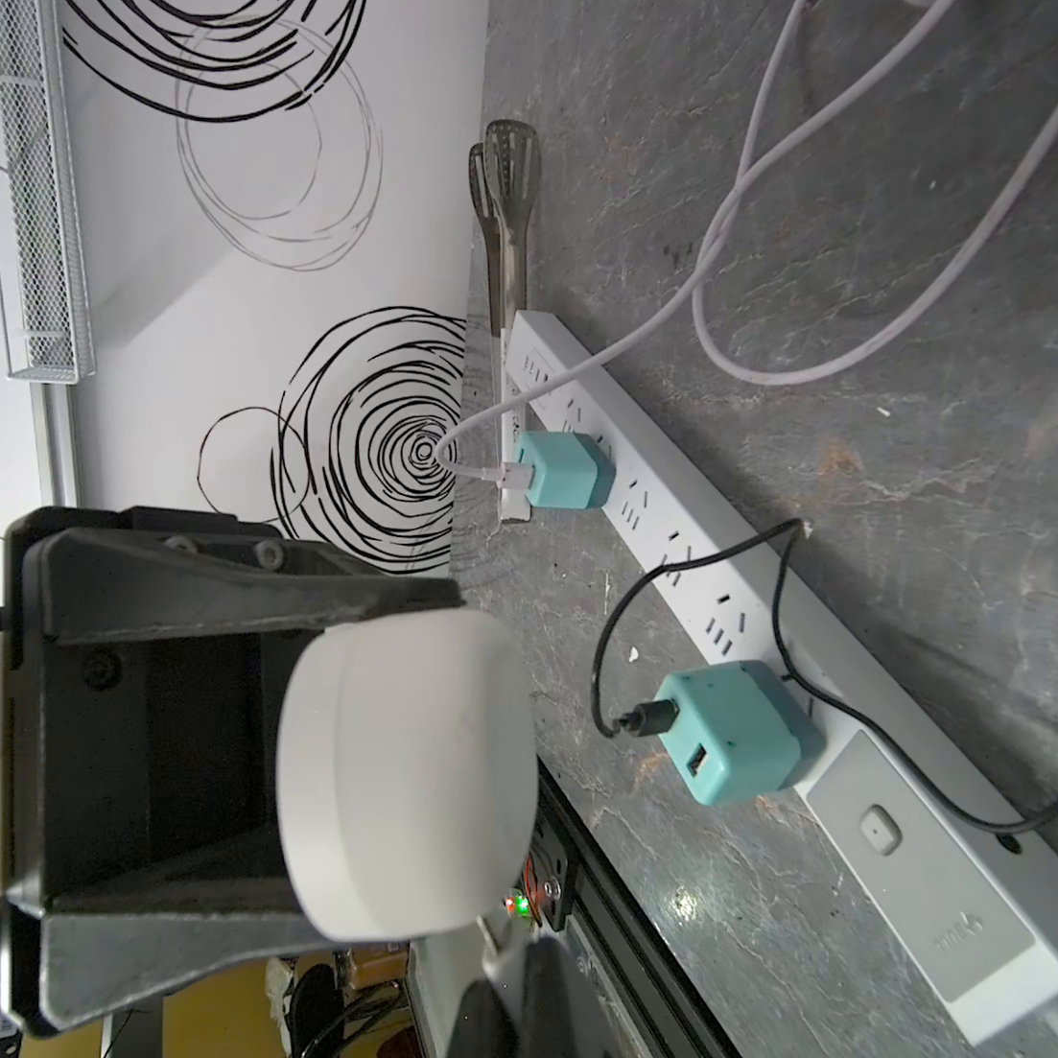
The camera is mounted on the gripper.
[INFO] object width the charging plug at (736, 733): 5 centimetres
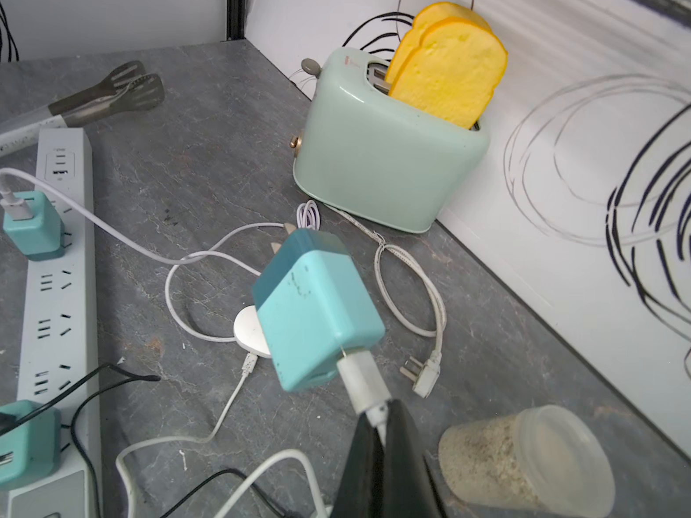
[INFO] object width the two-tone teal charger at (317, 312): 4 centimetres
